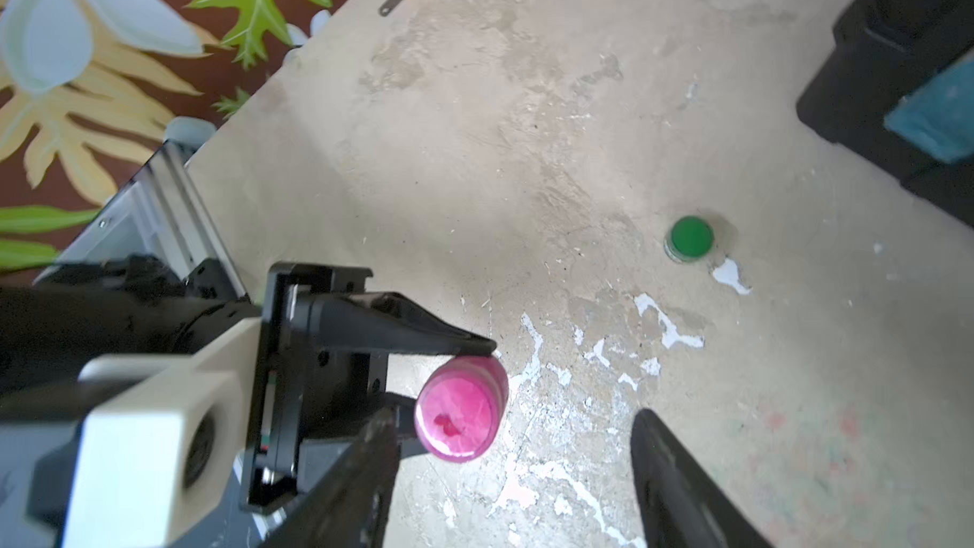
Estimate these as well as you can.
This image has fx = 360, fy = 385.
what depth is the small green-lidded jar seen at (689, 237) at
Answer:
The small green-lidded jar seen at (689, 237) has a depth from the camera of 28.9 cm.
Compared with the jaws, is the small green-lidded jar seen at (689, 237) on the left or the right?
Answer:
Relative to the gripper, the small green-lidded jar seen at (689, 237) is on the right.
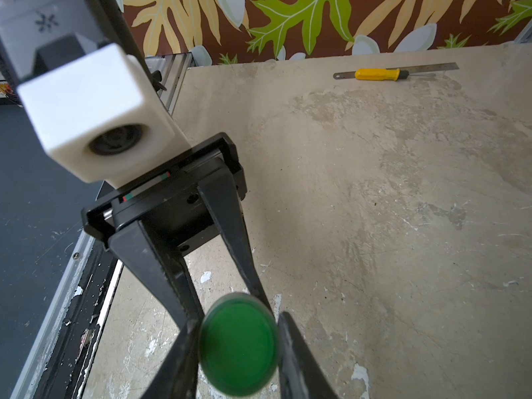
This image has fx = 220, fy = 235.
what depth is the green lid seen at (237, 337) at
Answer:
The green lid seen at (237, 337) has a depth from the camera of 8.9 cm.
